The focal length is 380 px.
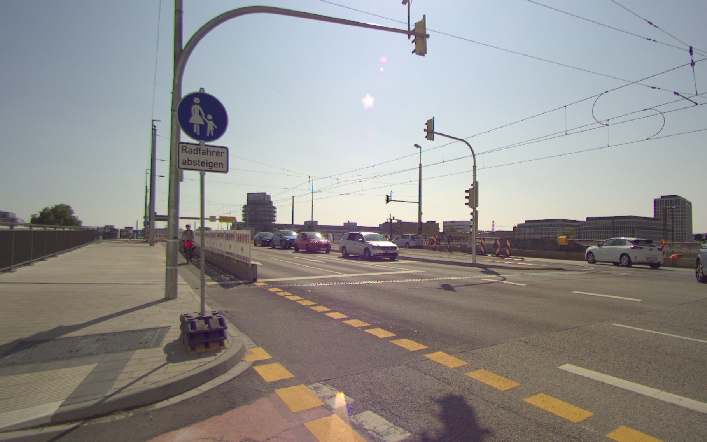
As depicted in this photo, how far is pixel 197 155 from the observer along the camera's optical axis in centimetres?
474

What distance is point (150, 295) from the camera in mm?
7677

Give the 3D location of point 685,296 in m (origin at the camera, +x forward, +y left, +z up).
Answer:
(8.54, -7.60, -1.66)

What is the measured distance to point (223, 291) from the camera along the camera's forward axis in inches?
370

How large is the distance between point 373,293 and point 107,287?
5755 millimetres

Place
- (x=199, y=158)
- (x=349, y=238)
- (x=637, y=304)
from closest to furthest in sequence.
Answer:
(x=199, y=158), (x=637, y=304), (x=349, y=238)

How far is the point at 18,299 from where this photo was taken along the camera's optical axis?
274 inches

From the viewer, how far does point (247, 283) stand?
1078 centimetres

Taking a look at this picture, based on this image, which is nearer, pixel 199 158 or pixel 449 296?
pixel 199 158

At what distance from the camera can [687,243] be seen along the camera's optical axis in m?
27.8

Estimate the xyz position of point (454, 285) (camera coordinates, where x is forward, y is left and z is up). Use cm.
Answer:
(1008, -270, -166)

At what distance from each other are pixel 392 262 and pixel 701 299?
34.7 ft

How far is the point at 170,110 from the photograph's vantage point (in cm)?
452

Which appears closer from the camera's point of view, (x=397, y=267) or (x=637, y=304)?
(x=637, y=304)

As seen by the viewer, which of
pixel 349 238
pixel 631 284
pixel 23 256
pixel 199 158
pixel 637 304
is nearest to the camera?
pixel 199 158

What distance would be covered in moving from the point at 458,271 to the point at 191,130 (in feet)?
35.2

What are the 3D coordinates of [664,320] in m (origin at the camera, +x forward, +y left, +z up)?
(6.36, -5.30, -1.62)

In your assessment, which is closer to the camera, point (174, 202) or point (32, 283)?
point (174, 202)

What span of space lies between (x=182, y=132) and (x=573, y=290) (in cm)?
929

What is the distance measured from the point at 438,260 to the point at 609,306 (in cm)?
1045

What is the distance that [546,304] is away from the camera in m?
7.70

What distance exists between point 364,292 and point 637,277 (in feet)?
29.2

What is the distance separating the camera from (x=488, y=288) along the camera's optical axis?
9699 millimetres
